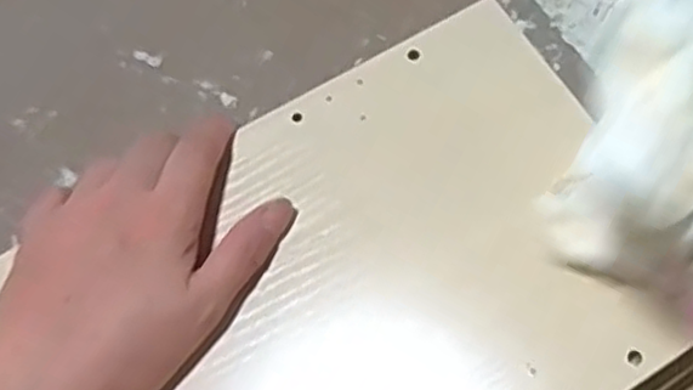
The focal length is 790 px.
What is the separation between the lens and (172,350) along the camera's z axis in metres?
0.33

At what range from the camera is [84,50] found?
60.1cm

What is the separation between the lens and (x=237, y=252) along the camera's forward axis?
34.2cm

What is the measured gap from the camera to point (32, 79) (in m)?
0.60

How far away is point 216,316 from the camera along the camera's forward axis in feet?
1.10

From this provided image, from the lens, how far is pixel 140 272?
327mm

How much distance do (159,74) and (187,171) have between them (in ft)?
0.84

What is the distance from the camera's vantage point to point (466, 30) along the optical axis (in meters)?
0.39

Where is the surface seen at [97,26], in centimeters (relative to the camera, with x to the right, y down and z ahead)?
(-17.1, -12.0, 60.7)

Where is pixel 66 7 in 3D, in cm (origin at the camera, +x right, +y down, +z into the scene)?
(-19.4, -13.3, 61.3)

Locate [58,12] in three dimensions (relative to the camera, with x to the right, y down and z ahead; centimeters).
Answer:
(-19.8, -12.9, 61.2)

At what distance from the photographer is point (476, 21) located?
392 mm

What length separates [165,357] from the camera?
326 mm
